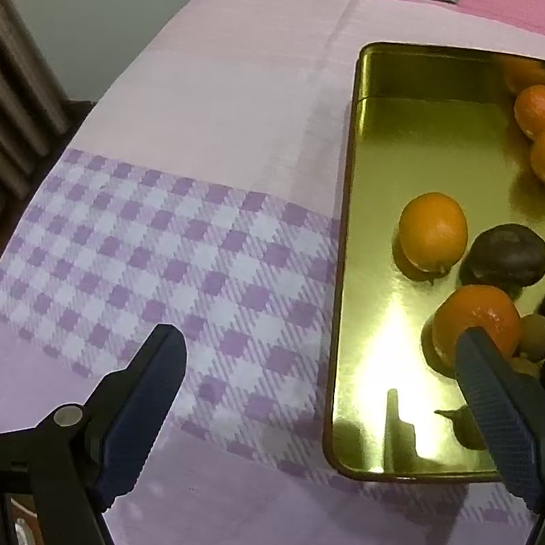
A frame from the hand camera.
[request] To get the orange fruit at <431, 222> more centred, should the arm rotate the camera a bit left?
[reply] no
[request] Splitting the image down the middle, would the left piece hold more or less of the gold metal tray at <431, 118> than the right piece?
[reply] less
